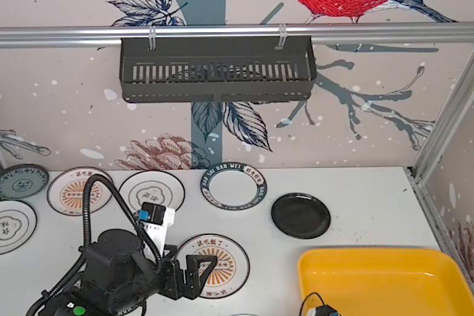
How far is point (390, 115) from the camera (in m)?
1.136
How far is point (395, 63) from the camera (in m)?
1.026
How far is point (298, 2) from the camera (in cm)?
92.7
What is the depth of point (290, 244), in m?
1.082
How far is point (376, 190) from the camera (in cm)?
118.6
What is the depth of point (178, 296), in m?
0.666
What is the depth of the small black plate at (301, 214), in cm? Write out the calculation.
Opposite edges: (274, 201), (328, 228)
Real span ≈ 14.9 cm
Span in pixels = √((328 − 274)² + (228 − 201)²) = 60 px
Focal length ≈ 440 px
Distance from the camera = focal length × real span ÷ span in pixels = 440 × 14.9 ÷ 60 = 109.3 cm
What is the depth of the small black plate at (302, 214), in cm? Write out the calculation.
Opposite edges: (291, 235), (312, 194)
Real span ≈ 12.5 cm
Span in pixels = √((312 − 291)² + (235 − 194)²) = 46 px
Distance from the camera = focal length × real span ÷ span in pixels = 440 × 12.5 ÷ 46 = 119.6 cm
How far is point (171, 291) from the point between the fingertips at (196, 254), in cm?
10.7
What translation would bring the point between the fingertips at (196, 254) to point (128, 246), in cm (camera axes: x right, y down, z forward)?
-9.5, -2.8, -17.2
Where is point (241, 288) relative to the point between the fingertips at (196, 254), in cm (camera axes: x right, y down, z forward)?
10.5, 9.7, 21.9
